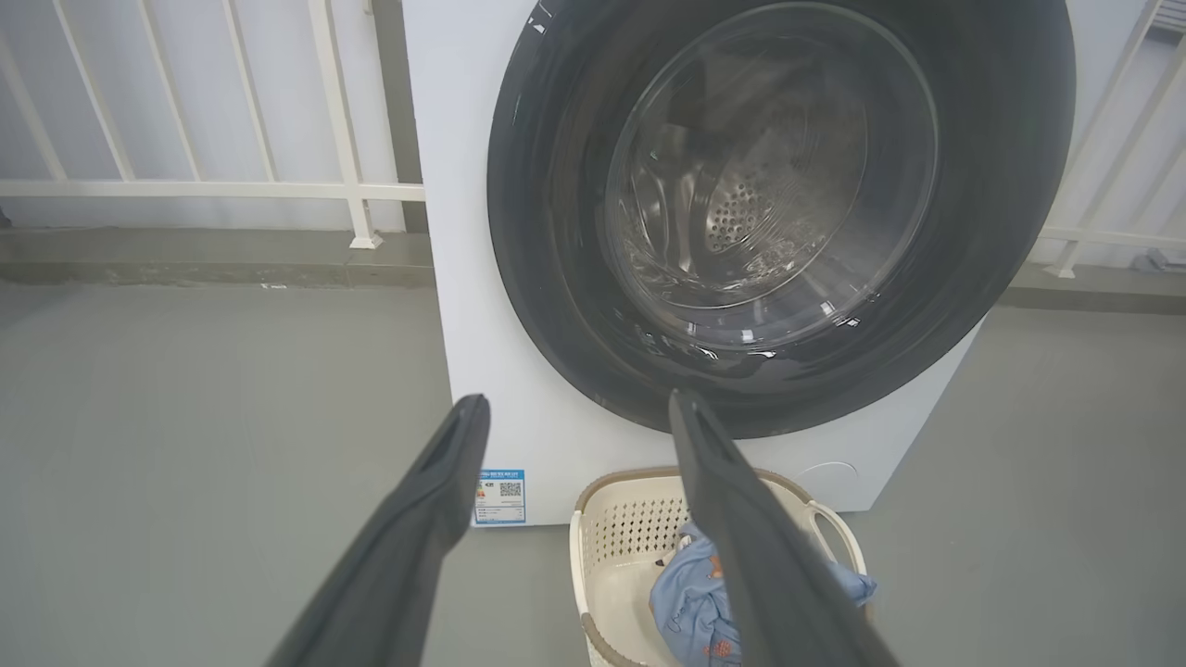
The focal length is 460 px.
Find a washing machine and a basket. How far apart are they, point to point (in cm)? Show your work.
Washing machine: at (743, 177), depth ≈ 43.1 cm
Basket: at (632, 508), depth ≈ 56.2 cm
Offset in the image plane ≈ 37.6 cm
Depth offset = 56.2 - 43.1 = 13.1 cm
Distance = sqrt(offset in the image plane^2 + depth offset^2) = sqrt(37.6^2 + 13.1^2) = 39.8 cm
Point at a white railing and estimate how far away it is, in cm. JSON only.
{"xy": [352, 191], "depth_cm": 104.9}
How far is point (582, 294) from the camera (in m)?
0.409
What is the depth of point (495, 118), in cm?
32.5
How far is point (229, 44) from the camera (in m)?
0.877
